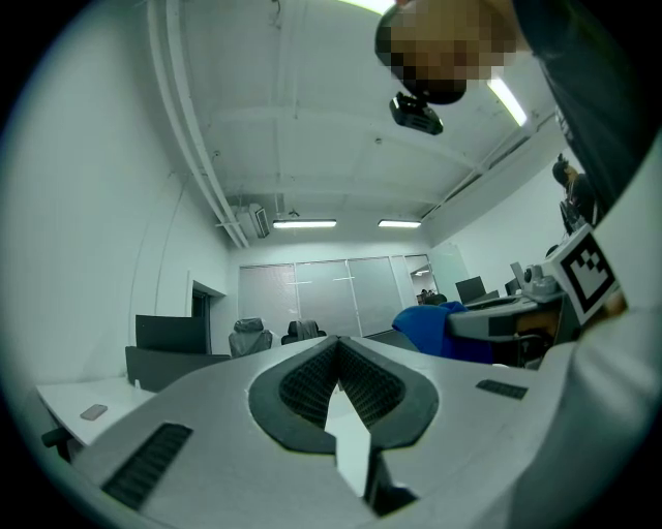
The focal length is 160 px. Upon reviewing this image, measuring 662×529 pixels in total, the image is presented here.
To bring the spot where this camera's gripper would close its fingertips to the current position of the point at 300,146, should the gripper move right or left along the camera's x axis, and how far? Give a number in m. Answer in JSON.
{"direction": "left", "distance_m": 0.542}

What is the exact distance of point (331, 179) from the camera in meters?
2.799

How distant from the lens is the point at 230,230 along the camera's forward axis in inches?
96.96

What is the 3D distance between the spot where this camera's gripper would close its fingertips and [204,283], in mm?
2665

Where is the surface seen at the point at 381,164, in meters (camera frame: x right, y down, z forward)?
(0.859, -1.822, 2.580)

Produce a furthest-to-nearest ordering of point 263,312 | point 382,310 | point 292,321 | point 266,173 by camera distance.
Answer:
point 382,310 > point 263,312 > point 266,173 > point 292,321

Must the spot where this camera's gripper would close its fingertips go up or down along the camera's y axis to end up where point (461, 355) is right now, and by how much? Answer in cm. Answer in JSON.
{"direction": "down", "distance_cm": 5.3}

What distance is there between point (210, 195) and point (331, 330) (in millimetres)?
3038

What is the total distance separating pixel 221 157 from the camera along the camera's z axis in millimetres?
1833

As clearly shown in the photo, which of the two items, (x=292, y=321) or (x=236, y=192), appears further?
(x=236, y=192)

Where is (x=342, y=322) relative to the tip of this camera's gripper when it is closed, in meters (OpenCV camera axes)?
(0.148, 1.184, 2.912)

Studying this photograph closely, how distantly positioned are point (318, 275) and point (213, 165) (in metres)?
2.793

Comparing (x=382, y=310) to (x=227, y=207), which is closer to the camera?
(x=227, y=207)

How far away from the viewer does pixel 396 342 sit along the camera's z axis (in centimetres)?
81.2

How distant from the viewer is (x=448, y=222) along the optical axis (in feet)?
12.059

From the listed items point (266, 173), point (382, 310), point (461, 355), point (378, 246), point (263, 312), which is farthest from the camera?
point (378, 246)

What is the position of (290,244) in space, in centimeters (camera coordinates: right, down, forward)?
(-100.2, -39.2, 337.8)

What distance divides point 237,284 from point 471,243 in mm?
5344

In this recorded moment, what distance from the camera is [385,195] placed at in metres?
3.204

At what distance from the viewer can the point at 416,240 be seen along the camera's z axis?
4.318m

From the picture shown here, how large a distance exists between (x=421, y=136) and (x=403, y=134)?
13.13 inches

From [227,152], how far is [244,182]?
25.67 inches

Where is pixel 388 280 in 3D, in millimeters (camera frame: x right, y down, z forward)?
(1269, 447, 3593)

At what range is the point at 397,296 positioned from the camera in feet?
11.497

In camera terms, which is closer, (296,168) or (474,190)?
(296,168)

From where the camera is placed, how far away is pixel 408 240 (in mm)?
4221

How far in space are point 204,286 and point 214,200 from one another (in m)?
1.290
